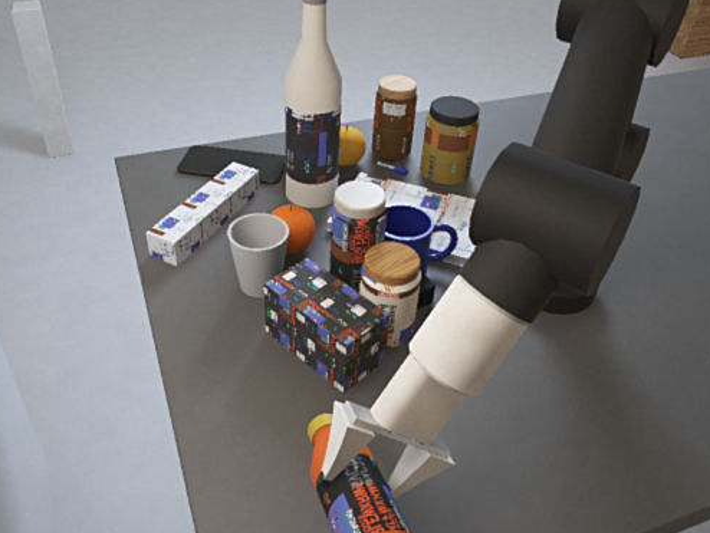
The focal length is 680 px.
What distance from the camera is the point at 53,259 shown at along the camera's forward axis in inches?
77.94

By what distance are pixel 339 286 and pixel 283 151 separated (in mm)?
416

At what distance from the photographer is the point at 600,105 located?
0.50 m

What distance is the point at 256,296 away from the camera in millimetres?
824

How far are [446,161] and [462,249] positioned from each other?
170 millimetres

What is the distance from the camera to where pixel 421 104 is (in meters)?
2.85

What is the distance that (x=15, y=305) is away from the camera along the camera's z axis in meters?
1.83

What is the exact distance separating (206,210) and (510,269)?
1.726ft

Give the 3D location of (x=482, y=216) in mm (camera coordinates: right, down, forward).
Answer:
(87, -35, 469)

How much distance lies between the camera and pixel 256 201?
0.97 m

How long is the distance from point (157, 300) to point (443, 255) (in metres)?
0.36

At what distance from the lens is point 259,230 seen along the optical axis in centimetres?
82.6

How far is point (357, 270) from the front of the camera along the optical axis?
2.518ft

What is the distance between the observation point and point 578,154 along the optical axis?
0.47 metres

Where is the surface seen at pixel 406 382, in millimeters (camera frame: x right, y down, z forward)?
(36, 83, 497)

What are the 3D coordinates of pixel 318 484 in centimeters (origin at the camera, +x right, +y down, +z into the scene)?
(-2.9, 16.9, 53.7)

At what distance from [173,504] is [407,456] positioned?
102.8 cm
